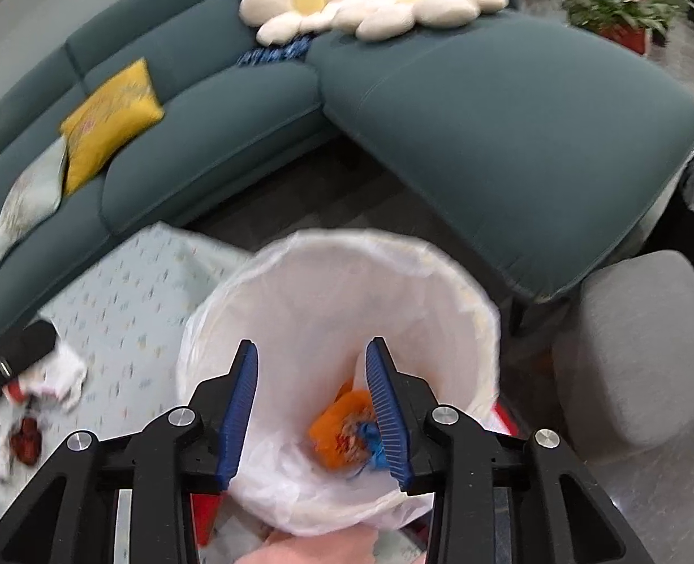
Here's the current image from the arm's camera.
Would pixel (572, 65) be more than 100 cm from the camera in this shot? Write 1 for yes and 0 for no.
0

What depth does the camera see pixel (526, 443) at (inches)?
Looks like 2.9 in.

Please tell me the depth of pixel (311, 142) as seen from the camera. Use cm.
Close to 93.8 cm.

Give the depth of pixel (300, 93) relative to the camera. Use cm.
That's 80.7 cm.

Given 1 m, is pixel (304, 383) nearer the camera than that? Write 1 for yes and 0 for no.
1

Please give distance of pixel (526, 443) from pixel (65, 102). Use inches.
~64.1 in

